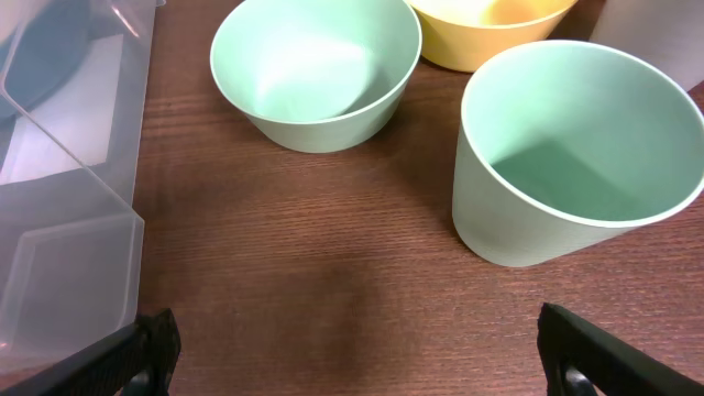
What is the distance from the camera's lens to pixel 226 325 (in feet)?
0.59

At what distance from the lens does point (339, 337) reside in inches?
6.83

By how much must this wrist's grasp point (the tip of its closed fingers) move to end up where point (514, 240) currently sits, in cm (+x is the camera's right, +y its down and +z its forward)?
(6.4, -1.8, 4.3)

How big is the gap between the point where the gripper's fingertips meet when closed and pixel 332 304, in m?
0.09

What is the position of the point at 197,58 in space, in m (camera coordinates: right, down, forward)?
(-0.115, -0.105, 0.271)

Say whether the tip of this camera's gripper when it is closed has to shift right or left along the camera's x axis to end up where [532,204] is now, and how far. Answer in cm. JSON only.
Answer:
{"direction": "right", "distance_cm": 5.5}

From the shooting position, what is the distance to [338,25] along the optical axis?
0.799 ft

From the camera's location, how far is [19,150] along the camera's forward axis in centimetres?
14.4

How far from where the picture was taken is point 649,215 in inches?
4.60

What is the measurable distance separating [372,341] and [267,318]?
0.05 m

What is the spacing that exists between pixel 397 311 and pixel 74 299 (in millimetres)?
151

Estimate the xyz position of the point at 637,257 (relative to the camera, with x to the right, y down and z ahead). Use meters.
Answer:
(0.145, 0.031, 0.178)

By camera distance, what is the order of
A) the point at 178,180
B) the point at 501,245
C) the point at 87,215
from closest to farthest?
the point at 501,245 → the point at 87,215 → the point at 178,180

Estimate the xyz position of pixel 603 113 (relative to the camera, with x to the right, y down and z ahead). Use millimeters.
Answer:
(104, -34, 145)

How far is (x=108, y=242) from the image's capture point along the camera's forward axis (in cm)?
18.6

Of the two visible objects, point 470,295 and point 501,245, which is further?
point 470,295

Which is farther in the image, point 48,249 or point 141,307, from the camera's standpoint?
point 141,307

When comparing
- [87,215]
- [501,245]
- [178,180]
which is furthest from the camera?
[178,180]

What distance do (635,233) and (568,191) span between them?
45 millimetres

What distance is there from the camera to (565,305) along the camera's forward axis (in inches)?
6.74

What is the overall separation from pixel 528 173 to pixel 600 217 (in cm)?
4.5

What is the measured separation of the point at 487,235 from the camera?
15.0 centimetres

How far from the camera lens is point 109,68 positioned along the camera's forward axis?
0.757ft

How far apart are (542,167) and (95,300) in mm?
234

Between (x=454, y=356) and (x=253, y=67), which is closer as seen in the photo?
(x=454, y=356)

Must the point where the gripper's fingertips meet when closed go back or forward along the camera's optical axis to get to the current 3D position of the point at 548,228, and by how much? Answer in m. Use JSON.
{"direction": "forward", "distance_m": 0.019}

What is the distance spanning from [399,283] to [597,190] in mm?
101
